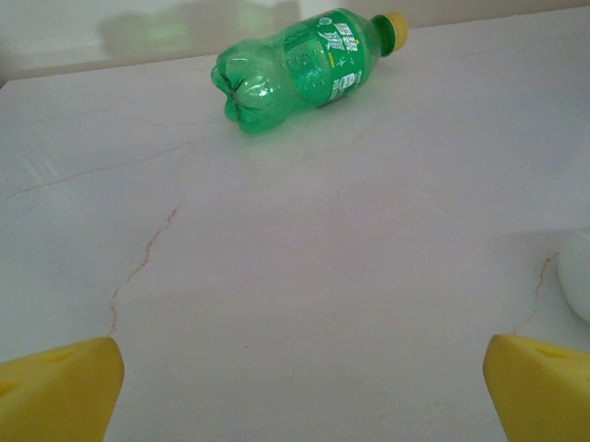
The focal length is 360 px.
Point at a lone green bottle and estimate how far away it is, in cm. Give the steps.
Location: (304, 67)
Endpoints: (295, 24), (330, 101)
Size in pixels = √((330 − 295)² + (101 − 24)²) = 85 px
Actual size ≈ 5.9 cm
Depth = focal length × actual size / size in pixels = 360 × 5.9 / 85 = 25.0 cm
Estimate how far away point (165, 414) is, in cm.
14.8
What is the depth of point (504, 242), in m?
0.189
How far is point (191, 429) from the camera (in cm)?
14.3
